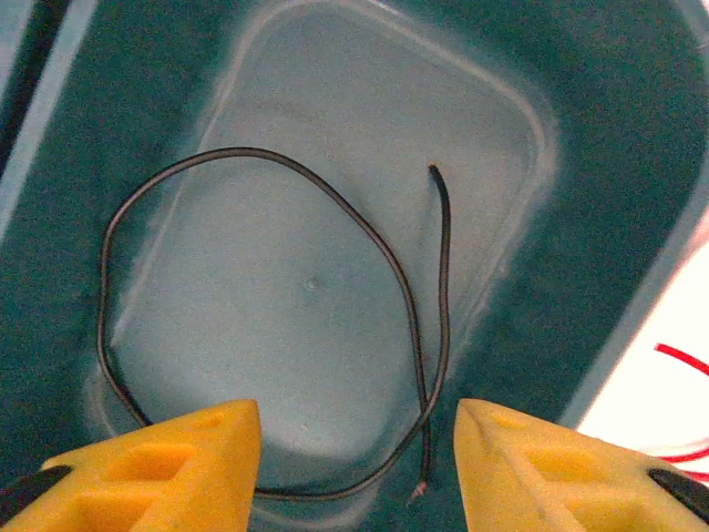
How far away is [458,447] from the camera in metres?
0.092

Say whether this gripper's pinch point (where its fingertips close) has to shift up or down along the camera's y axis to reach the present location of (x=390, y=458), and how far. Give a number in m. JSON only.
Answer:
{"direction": "down", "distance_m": 0.048}

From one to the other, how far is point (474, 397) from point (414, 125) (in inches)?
4.17

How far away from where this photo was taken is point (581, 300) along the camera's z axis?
0.134 meters

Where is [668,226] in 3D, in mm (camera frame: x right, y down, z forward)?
(84, -10, 114)

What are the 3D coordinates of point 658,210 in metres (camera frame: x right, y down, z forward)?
(0.085, -0.016, 0.120)

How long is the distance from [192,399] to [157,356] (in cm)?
2.3

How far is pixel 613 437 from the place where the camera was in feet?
0.617

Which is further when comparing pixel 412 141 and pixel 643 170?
pixel 412 141

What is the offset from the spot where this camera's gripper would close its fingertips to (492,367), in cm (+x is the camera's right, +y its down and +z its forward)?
(5.1, 0.4, 6.7)

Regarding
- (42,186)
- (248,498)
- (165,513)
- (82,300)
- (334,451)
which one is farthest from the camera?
(334,451)

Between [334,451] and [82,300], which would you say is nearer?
[82,300]

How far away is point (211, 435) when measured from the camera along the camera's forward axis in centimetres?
7.4

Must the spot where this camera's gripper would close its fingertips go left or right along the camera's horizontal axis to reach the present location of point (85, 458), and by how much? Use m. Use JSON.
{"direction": "left", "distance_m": 0.043}

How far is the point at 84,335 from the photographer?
0.170m

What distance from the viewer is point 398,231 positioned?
0.569 ft

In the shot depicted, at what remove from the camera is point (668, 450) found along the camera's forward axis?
0.620ft

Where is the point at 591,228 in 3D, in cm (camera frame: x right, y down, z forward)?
(7.9, -1.2, 14.4)

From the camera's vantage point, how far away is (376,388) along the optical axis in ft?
0.603

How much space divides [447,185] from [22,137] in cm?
13.5

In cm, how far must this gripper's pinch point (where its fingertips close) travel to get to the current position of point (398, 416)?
9.8

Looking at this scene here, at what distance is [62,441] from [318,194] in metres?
0.140

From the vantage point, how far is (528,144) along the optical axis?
0.550ft

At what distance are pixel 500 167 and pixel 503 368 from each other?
76 millimetres

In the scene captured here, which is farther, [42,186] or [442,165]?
[442,165]

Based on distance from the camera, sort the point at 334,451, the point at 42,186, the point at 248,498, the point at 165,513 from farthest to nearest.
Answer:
the point at 334,451, the point at 42,186, the point at 248,498, the point at 165,513

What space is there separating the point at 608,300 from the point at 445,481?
0.085 m
